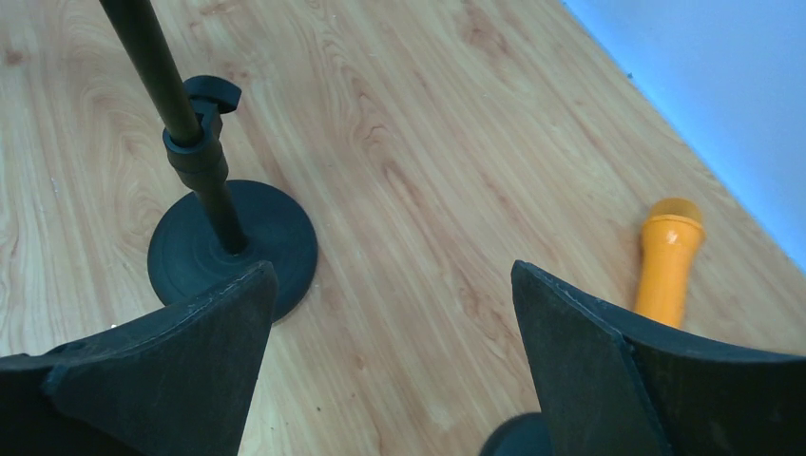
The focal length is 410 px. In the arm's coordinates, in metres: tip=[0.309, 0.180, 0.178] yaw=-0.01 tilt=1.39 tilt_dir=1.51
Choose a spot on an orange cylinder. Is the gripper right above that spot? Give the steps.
Orange cylinder: pixel (673, 233)
Going straight down, the gripper lands at: (332, 358)
Gap right in the picture ≈ 0.281 m
Gap up in the picture ≈ 0.109 m
Picture right, in the arm's axes = (cos(yaw), sin(yaw)) = (cos(-0.01), sin(-0.01)) = (1.000, -0.010)
Picture up, in the arm's axes = (-sin(yaw), cos(yaw)) = (0.010, 1.000)
Move = gap right × picture right + gap up × picture up = 0.281 × (1.000, -0.010) + 0.109 × (0.010, 1.000) = (0.282, 0.106) m
New position = tip + move = (0.309, 0.180) + (0.282, 0.106) = (0.591, 0.286) m
Length of the move = √(0.282² + 0.106²) = 0.301 m
Lined up (within 0.02 m)? 0.301 ≥ 0.02, so no
